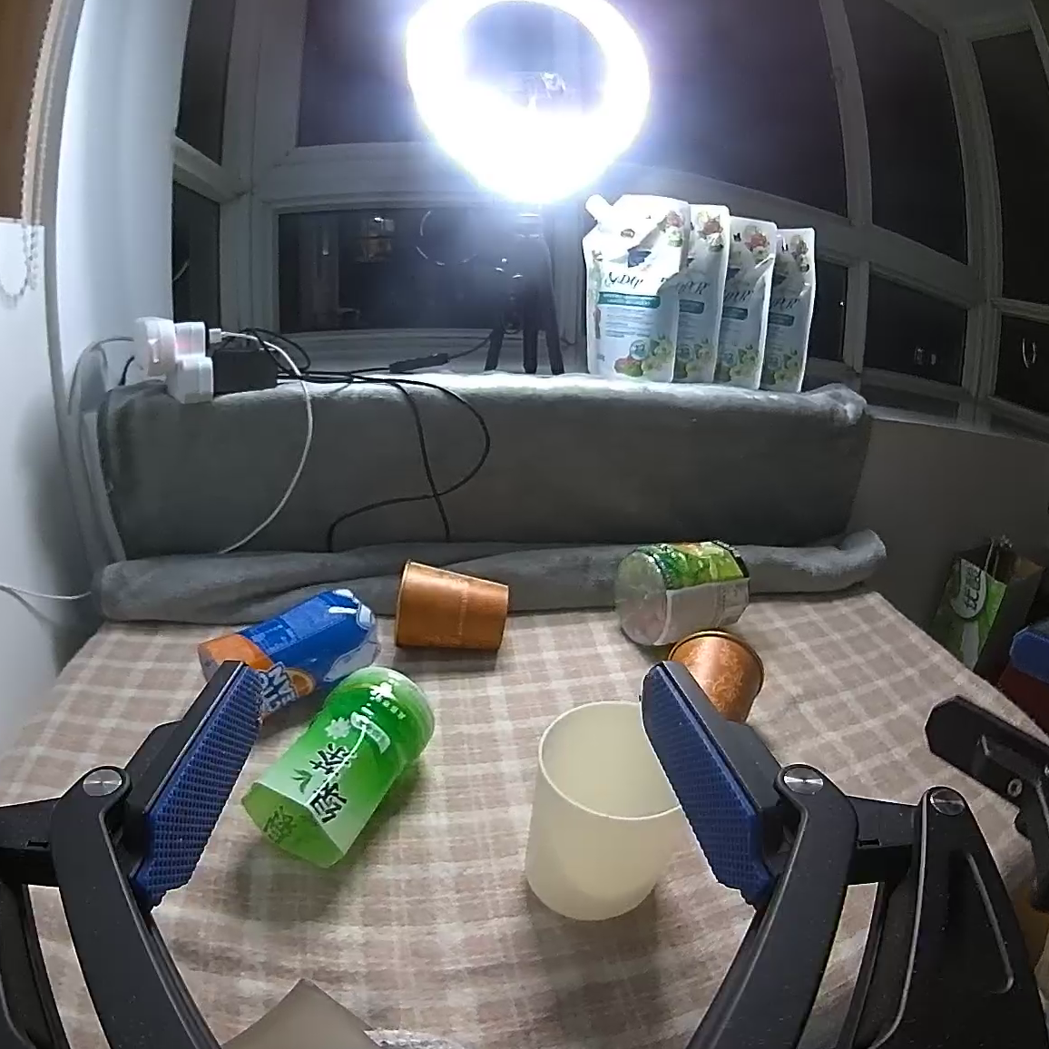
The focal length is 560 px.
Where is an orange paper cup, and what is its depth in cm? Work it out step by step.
Location: (455, 611)
Edge pixels: (396, 602), (504, 620)
Apparent size = √((504 − 396)² + (620 − 602)²) = 109 px
Physical size ≈ 8.3 cm
Depth = focal length × physical size ÷ apparent size = 560 × 8.3 ÷ 109 = 42.6 cm
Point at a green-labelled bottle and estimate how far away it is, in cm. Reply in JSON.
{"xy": [325, 787], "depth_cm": 23.7}
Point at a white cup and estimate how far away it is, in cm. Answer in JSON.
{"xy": [607, 824], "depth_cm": 18.4}
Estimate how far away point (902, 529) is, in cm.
56.1
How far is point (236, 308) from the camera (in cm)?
106.7
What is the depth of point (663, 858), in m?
0.20
